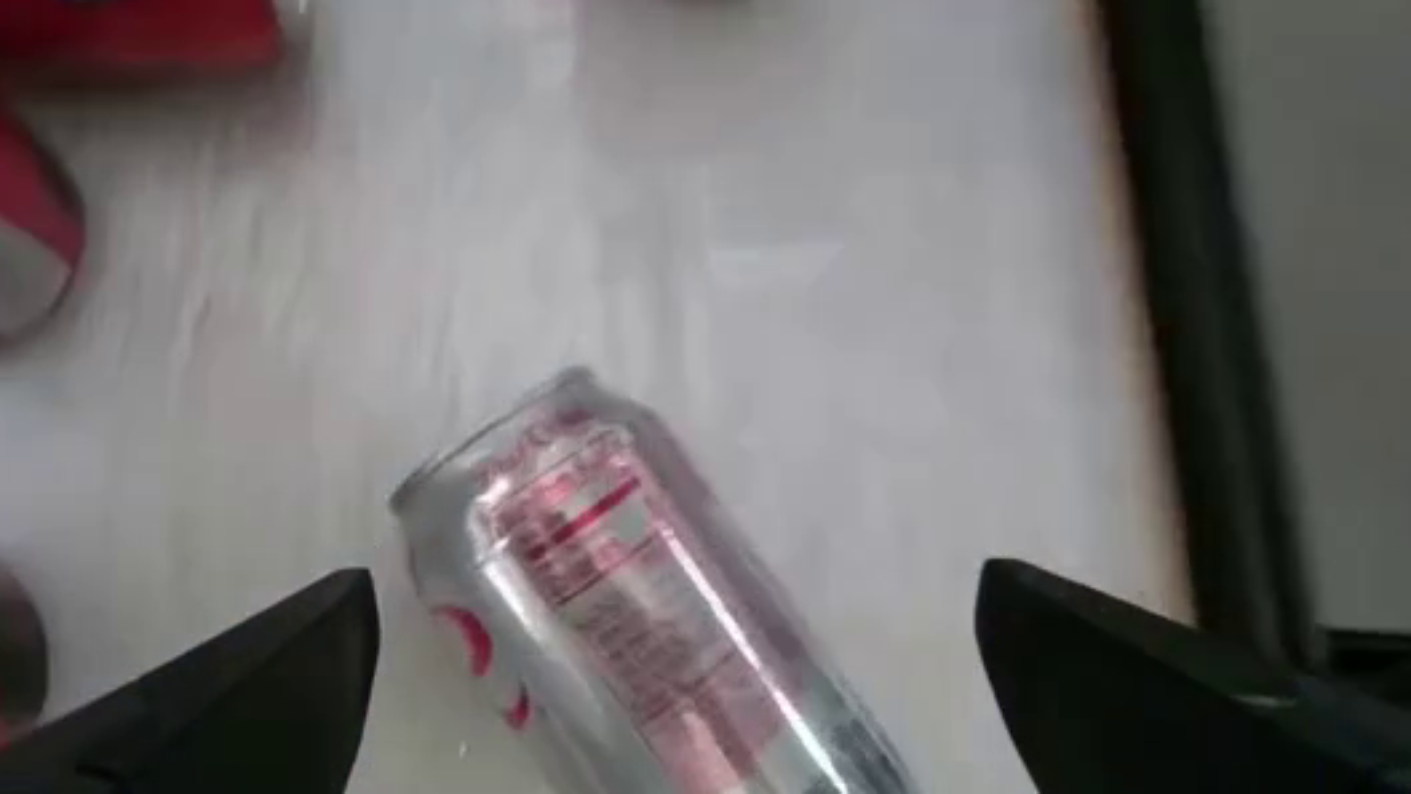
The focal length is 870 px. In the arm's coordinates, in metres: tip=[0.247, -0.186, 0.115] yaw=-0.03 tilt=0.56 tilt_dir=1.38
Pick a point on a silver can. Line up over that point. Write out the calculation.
Silver can: at (709, 744)
Going straight down, the gripper lands at: (606, 627)
Offset right in the picture: about 0.020 m
Offset up in the picture: about -0.022 m
Picture right, in the arm's axes = (cos(yaw), sin(yaw)) = (cos(-0.03), sin(-0.03)) = (1.000, -0.030)
Picture up, in the arm's axes = (-sin(yaw), cos(yaw)) = (0.030, 1.000)
Move = offset right * picture right + offset up * picture up = 0.020 * (1.000, -0.030) + (-0.022) * (0.030, 1.000) = (0.019, -0.023) m
Target = tip + move = (0.247, -0.186) + (0.019, -0.023) = (0.266, -0.209) m
Length of the move = sqrt(0.019^2 + (-0.023)^2) = 0.030 m
Already lined up (within 0.02 m)? 0.030 >= 0.02, so no
